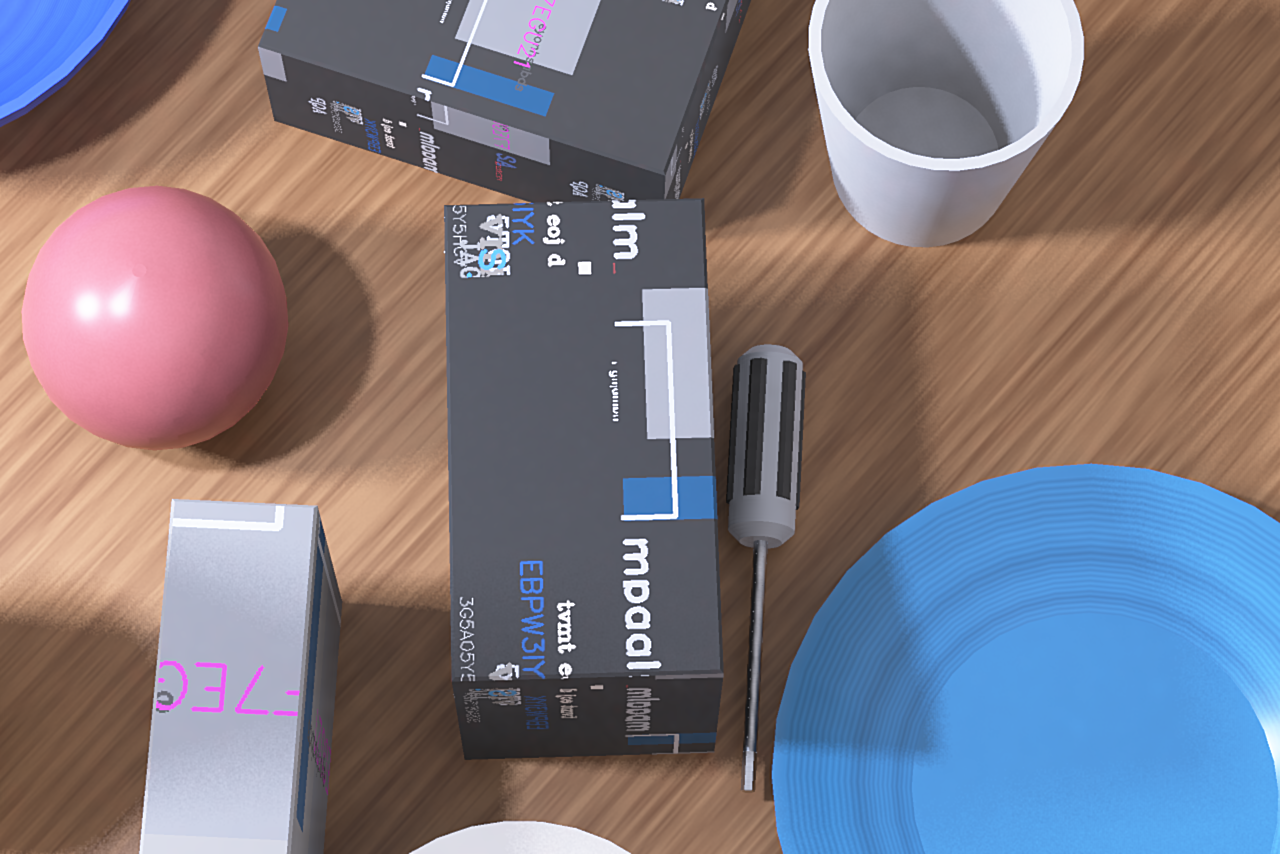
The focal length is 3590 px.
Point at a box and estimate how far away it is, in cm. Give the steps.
Position in the image: (581, 479)
Edges: (573, 202), (590, 755)
Size in pixels = √((590 − 573)² + (755 − 202)²) = 553 px
Physical size ≈ 14.0 cm
Distance = focal length × physical size ÷ size in pixels = 3590 × 14.0 ÷ 553 = 90.9 cm
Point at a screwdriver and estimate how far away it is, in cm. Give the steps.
Position in the image: (763, 491)
Edges: (748, 792), (770, 345)
Size in pixels = √((770 − 748)² + (792 − 345)²) = 448 px
Physical size ≈ 11.6 cm
Distance = focal length × physical size ÷ size in pixels = 3590 × 11.6 ÷ 448 = 93.0 cm
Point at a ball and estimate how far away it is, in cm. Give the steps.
Position in the image: (154, 317)
Edges: (22, 318), (287, 318)
Size in pixels = 287 − 22 = 265 px
Physical size ≈ 6.6 cm
Distance = focal length × physical size ÷ size in pixels = 3590 × 6.6 ÷ 265 = 89.4 cm
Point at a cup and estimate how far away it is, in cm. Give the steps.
Position in the image: (938, 105)
Edges: (823, 123), (1056, 123)
Size in pixels = 1056 − 823 = 233 px
Physical size ≈ 5.8 cm
Distance = focal length × physical size ÷ size in pixels = 3590 × 5.8 ÷ 233 = 89.4 cm
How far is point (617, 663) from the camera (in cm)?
83.2
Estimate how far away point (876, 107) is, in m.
0.961
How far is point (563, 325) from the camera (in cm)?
85.9
